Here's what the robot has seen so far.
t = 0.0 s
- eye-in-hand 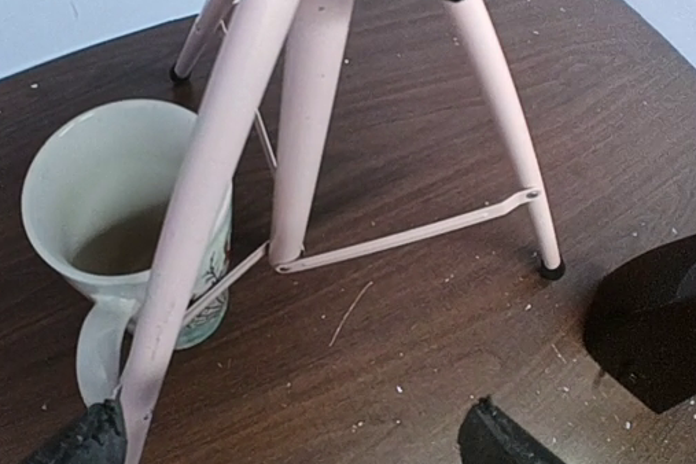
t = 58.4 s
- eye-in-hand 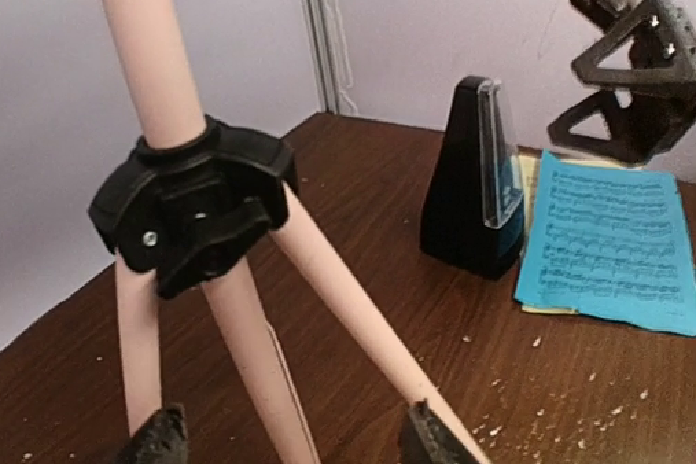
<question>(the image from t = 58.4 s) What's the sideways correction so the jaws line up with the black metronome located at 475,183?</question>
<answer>Right 0.17 m</answer>
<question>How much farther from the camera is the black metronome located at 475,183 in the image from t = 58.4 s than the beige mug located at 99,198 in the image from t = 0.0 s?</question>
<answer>0.19 m</answer>
